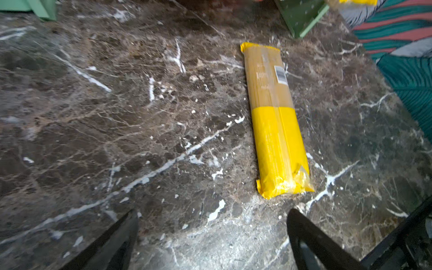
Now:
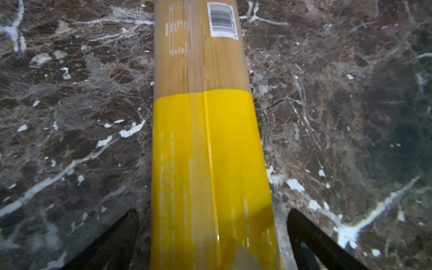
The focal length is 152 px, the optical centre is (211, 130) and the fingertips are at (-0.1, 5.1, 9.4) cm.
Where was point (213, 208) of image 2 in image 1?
[288, 152]
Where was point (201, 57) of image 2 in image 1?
[275, 91]
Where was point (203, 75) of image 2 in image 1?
[277, 99]
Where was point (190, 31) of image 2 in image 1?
[268, 78]
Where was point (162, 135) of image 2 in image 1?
[263, 122]
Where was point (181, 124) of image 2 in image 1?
[271, 119]
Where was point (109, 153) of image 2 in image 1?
[232, 129]
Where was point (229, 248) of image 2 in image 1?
[296, 166]
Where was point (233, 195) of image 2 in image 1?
[295, 149]
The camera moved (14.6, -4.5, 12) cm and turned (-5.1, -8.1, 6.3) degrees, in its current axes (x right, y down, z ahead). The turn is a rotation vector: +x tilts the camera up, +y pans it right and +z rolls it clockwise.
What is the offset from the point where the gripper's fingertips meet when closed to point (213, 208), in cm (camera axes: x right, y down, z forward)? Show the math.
Same point in image 1: (288, 152)
Lens distortion: small
Corrected for the turn = (288, 152) rotated by (5.1, 8.1, -6.3) degrees = (318, 129)
Disparity in x = 318 - 213 = 105 px
Pixels from centre = 318 - 211 = 107 px
Depth = (focal length × move right - pixels from centre × move ahead) / disparity = (152 × 14.6 - 107 × 12) / 105 = (2219.2 - 1284) / 105 = 935.2 / 105 = 8.9 cm
Right of the camera ≈ 0.1 cm
Down from the camera ≈ 4.3 cm
From the fingertips = (right, down, depth) - fingertips = (0.1, 4.3, 8.9) - (-0.1, 5.1, 9.4) = (0.2, -0.8, -0.5) cm
Would closing now pinch that exact spot? yes
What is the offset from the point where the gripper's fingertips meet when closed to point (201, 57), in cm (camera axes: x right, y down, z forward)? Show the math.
Same point in image 1: (275, 91)
Lens distortion: small
Corrected for the turn = (275, 91) rotated by (5.1, 8.1, -6.3) degrees = (298, 64)
Disparity in x = 298 - 201 = 97 px
Pixels from centre = 298 - 211 = 87 px
Depth = (focal length × move right - pixels from centre × move ahead) / disparity = (152 × 14.6 - 87 × 12) / 97 = (2219.2 - 1044) / 97 = 1175.2 / 97 = 12.1 cm
Right of the camera ≈ -0.8 cm
Down from the camera ≈ -5.4 cm
From the fingertips = (right, down, depth) - fingertips = (-0.8, -5.4, 12.1) - (-0.1, 5.1, 9.4) = (-0.7, -10.5, 2.7) cm
Would closing now pinch that exact spot? no
